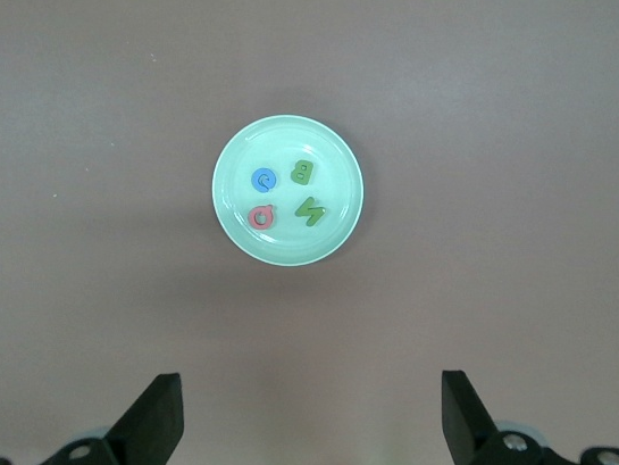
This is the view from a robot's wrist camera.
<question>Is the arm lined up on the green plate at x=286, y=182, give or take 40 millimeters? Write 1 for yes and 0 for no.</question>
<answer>0</answer>
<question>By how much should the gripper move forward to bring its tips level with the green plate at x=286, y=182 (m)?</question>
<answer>0.439</answer>
